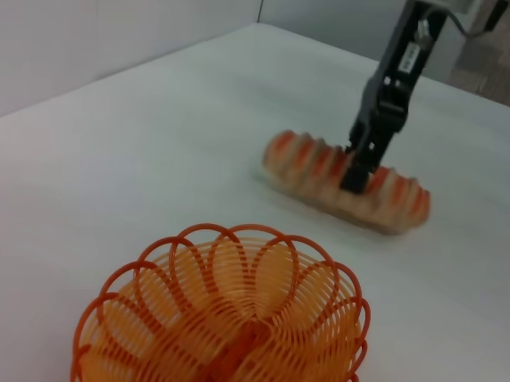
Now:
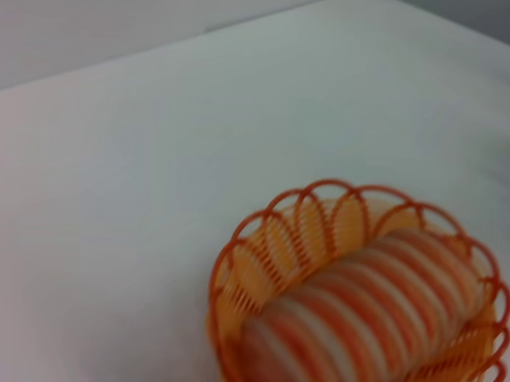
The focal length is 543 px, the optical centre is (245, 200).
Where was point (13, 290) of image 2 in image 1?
out of view
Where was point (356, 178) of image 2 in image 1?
[244, 214]
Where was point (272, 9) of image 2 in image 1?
[161, 53]
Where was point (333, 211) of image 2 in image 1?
[210, 253]
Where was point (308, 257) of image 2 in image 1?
[189, 301]
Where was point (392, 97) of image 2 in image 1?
[279, 130]
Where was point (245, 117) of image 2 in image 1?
[134, 164]
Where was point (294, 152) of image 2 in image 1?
[183, 194]
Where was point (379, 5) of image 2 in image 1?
[266, 40]
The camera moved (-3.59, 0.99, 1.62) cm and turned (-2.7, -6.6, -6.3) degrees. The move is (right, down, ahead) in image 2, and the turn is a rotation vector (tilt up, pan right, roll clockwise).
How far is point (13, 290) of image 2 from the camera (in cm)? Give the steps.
In image 1: out of view, so can't triangulate
Depth by eye ≈ 27.6 cm
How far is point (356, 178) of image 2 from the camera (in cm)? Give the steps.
In image 1: (244, 214)
Lens distortion: small
Corrected for the turn = (244, 214) rotated by (2.7, 6.6, 6.3) degrees = (307, 192)
Disparity in x = 307 − 356 = -49 px
Pixels from centre = 307 − 245 = 62 px
Depth = (focal length × move right − pixels from centre × move ahead) / disparity = (543 × (-3.59) − 62 × 1.62) / (-49) = (-1949.37 − 100.44) / (-49) = -2049.81 / (-49) = 41.8 cm
